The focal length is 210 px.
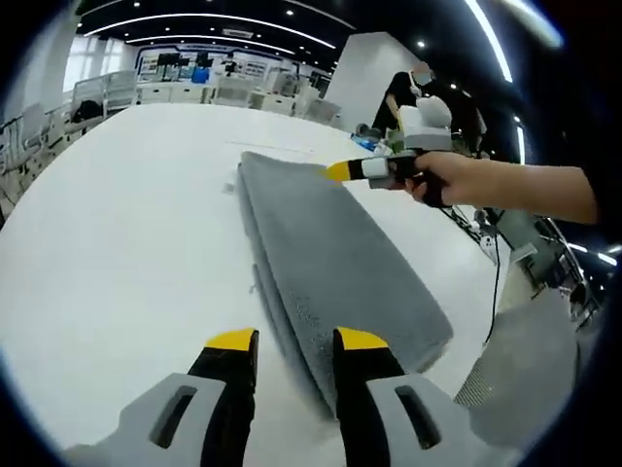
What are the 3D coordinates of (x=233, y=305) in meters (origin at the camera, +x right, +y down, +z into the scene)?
(-0.058, 0.055, 0.154)

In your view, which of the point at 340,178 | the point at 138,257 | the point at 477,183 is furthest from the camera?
the point at 340,178

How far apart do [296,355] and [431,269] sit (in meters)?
0.28

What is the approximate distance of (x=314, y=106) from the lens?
244.5cm

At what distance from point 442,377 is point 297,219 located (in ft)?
0.85

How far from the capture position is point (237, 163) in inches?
13.49

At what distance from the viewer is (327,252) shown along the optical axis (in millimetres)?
224

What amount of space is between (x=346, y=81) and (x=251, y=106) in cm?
196.6

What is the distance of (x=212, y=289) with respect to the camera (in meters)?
0.16

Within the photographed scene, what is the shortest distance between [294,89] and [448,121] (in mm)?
3571

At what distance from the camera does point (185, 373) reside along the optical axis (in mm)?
99

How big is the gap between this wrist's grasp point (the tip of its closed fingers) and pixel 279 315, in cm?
4.2

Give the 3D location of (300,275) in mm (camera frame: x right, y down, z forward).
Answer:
(-4, 36, 187)

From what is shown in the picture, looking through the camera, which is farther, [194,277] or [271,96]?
[271,96]

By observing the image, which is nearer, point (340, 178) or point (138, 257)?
point (138, 257)

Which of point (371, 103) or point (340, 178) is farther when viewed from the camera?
point (371, 103)

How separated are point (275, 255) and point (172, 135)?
16.41 inches

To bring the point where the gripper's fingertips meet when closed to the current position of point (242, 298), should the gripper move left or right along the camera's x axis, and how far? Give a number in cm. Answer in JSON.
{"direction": "left", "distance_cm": 5.0}

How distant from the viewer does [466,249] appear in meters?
0.46

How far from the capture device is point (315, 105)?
2436 millimetres

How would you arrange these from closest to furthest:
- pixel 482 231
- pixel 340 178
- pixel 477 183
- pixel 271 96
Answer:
pixel 477 183, pixel 340 178, pixel 482 231, pixel 271 96

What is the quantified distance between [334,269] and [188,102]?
2699 millimetres

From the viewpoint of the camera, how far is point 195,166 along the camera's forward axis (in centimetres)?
29.1

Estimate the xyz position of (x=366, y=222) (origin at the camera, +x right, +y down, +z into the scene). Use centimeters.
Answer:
(9.4, -2.2, 30.6)

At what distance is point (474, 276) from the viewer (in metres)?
0.35

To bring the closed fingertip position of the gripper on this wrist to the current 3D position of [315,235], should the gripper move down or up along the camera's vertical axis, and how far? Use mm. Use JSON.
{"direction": "up", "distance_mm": 52}

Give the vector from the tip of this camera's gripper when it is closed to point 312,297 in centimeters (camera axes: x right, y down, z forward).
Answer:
(0.9, 0.2, 4.9)
